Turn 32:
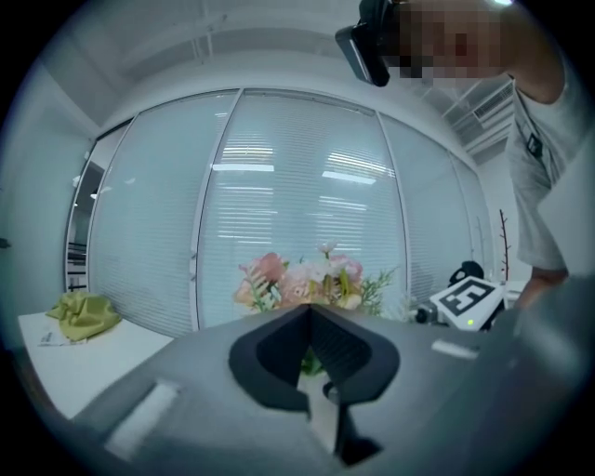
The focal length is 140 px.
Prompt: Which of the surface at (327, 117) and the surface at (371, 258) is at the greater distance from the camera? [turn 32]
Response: The surface at (327, 117).

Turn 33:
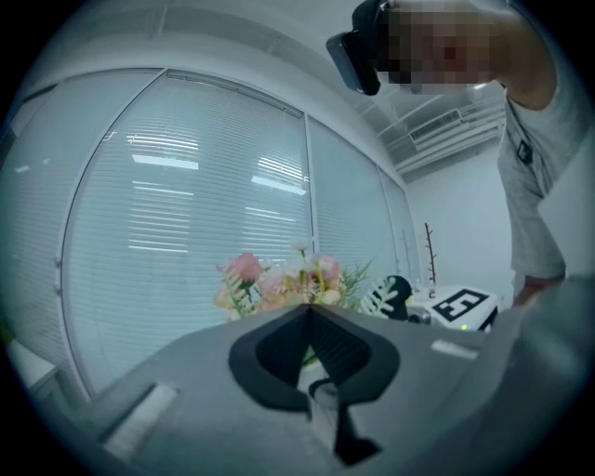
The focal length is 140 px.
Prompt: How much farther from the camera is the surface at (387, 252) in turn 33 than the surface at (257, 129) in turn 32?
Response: 48.1 cm.

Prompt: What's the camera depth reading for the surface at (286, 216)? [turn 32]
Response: 66.6 cm.

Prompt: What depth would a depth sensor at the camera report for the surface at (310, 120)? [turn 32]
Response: 78.5 cm.

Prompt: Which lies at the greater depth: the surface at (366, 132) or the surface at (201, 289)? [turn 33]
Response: The surface at (366, 132).

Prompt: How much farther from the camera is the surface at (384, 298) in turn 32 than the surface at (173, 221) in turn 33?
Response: 28.3 cm.

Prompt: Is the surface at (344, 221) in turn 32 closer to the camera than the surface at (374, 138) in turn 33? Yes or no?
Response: Yes.

